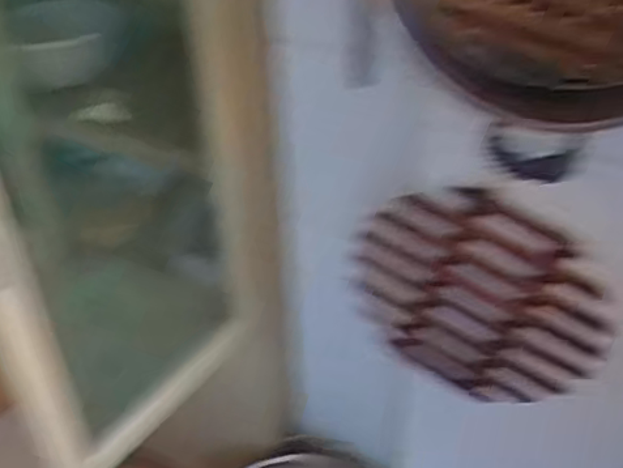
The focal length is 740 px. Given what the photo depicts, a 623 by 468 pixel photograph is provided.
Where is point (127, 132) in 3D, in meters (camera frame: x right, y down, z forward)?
(-0.298, -0.164, 1.191)

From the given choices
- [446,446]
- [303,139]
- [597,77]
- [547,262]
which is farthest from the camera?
[446,446]

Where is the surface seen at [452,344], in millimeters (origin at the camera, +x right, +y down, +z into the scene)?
(182, 143, 970)

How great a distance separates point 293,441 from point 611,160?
910mm

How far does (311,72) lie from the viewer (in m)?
0.98

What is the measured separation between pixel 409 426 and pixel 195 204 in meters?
0.54

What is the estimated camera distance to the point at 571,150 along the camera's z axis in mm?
691

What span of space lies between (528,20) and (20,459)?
1.57 meters

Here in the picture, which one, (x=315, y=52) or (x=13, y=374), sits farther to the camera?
(x=315, y=52)

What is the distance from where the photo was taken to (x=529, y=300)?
880 millimetres

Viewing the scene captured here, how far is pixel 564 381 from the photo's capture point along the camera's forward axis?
0.92 meters

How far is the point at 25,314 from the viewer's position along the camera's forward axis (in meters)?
0.80

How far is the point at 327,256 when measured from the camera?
131.7 cm

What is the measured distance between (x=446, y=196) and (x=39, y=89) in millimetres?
747

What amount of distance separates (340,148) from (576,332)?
0.42 m

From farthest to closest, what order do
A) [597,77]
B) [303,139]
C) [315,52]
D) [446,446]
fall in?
[446,446] → [303,139] → [315,52] → [597,77]

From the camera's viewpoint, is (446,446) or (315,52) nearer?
(315,52)

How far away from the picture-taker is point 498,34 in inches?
28.95

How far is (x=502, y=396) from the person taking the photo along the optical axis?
3.224 feet

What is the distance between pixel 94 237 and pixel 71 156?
7.97 inches

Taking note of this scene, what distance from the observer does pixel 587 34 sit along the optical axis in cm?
70.9

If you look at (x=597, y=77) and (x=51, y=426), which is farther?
(x=51, y=426)

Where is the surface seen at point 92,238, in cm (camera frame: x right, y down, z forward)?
(-41.0, 0.9, 137.4)
